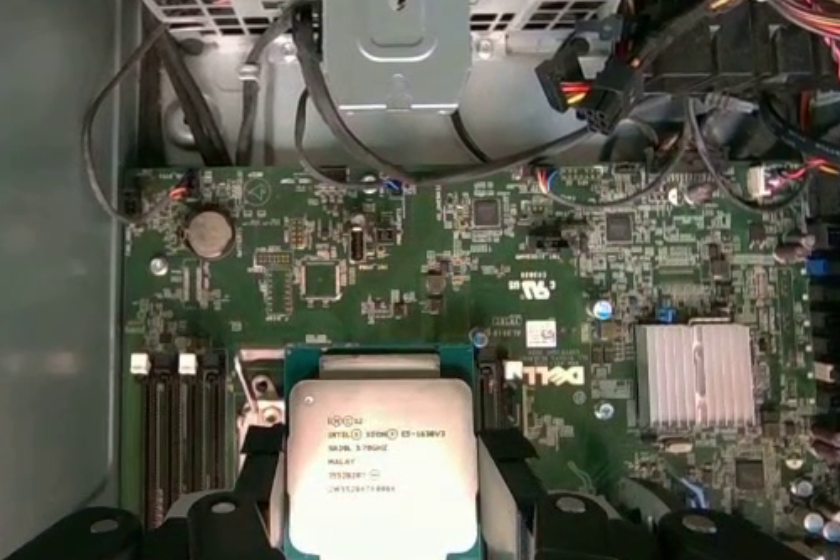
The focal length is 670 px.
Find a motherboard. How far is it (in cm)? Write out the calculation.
Location: (640, 337)
Edge pixels: (125, 336), (813, 357)
Size in pixels = √((813 − 125)² + (357 − 336)²) = 688 px
Actual size ≈ 30.2 cm
Depth = focal length × actual size / size in pixels = 670 × 30.2 / 688 = 29.4 cm
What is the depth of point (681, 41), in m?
0.22
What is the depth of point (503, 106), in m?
0.31
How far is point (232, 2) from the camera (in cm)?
26.8
